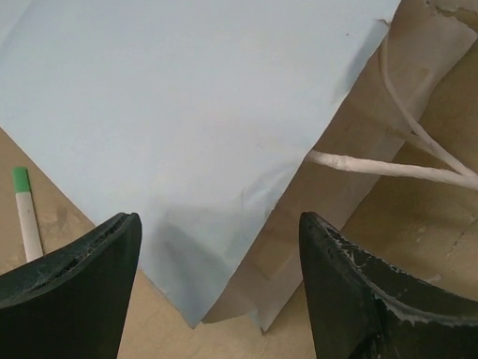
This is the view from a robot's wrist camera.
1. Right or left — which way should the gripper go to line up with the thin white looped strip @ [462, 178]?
Right.
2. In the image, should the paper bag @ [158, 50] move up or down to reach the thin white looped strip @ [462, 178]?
Down.
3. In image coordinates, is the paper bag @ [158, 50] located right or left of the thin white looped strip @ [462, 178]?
Left.
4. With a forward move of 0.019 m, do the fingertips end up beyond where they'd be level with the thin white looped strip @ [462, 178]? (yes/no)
No.
